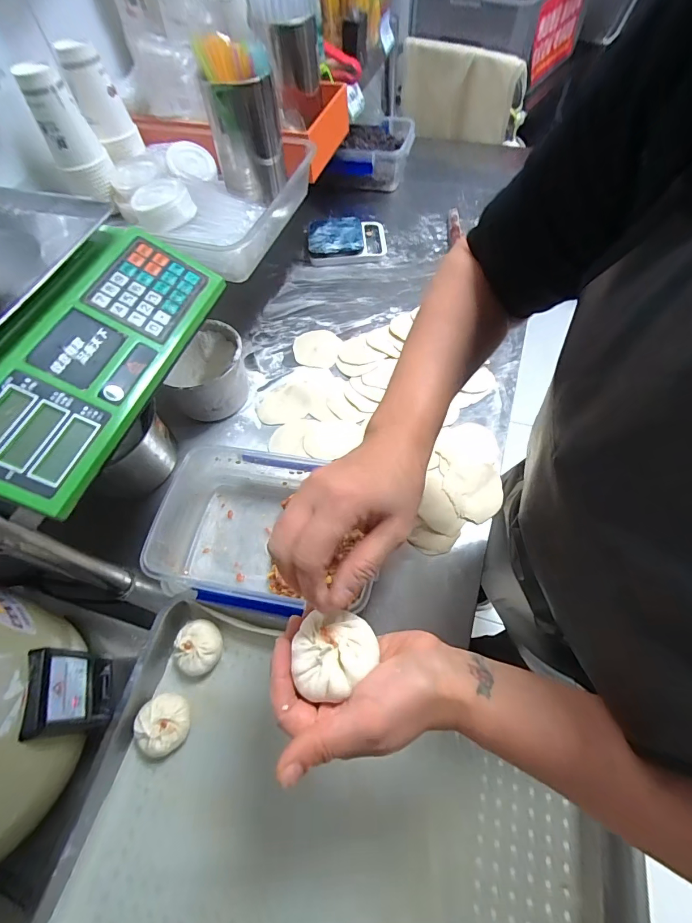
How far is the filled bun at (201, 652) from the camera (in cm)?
53.1
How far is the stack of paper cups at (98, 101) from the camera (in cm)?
59.2
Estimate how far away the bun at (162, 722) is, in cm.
49.0
